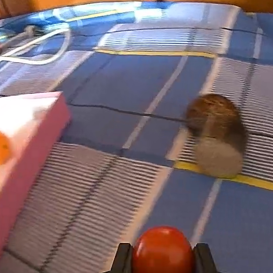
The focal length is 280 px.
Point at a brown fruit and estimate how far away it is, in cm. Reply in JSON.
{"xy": [216, 132], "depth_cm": 16.8}
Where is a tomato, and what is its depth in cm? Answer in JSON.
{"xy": [162, 261], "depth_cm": 10.6}
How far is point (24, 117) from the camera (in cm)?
25.8
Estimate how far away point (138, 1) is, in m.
0.401
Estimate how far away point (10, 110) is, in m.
0.255
